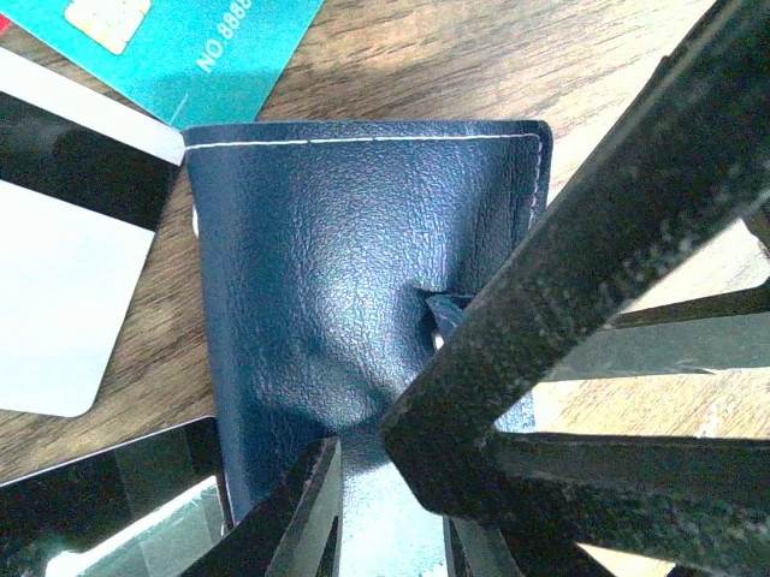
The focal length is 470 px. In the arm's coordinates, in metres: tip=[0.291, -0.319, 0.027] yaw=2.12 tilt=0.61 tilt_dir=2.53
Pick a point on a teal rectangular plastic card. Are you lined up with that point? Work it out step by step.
Teal rectangular plastic card: pixel (199, 60)
Going straight down, the gripper lands at: (380, 453)
Error right in the picture: about -0.027 m
Error up in the picture: about 0.076 m
Picture right, in the arm's axes = (cos(yaw), sin(yaw)) = (cos(2.12), sin(2.12)) = (-0.522, 0.853)
Picture up, in the arm's axes = (-sin(yaw), cos(yaw)) = (-0.853, -0.522)
Move = error right * picture right + error up * picture up = -0.027 * (-0.522, 0.853) + 0.076 * (-0.853, -0.522) = (-0.051, -0.063) m
Target = tip + move = (0.291, -0.319) + (-0.051, -0.063) = (0.240, -0.382) m
Distance to move = sqrt((-0.051)^2 + (-0.063)^2) = 0.081 m
Lined up (within 0.02 m)? 0.081 >= 0.02, so no
